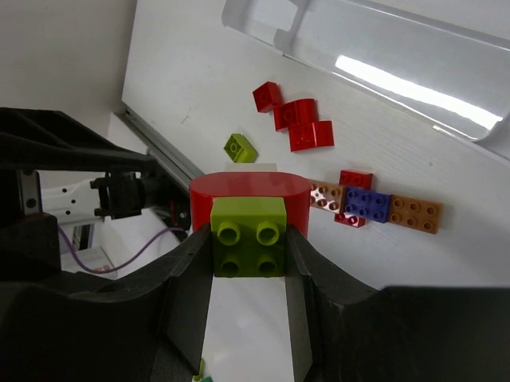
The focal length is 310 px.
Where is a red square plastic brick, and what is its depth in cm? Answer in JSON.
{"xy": [268, 95], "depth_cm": 42.6}
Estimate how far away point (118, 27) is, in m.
0.687
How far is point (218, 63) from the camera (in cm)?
51.1
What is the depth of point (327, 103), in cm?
38.8
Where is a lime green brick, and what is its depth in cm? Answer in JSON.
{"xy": [249, 226], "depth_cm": 12.9}
